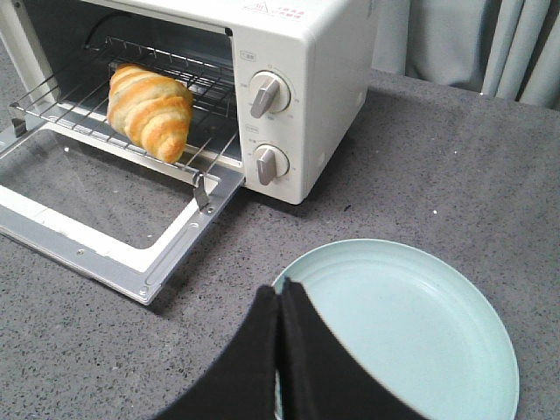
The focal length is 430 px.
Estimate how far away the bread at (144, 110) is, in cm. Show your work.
Real size ≈ 8.4 cm
Endpoints: (108, 97), (188, 127)
Size in the image = sqrt((188 - 108)^2 + (127 - 97)^2) = 85 px
Depth = focal length * real size / size in the image = 430 * 8.4 / 85 = 42.5 cm
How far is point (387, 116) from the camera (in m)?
0.58
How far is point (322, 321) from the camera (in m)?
0.09
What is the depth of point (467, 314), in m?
0.36
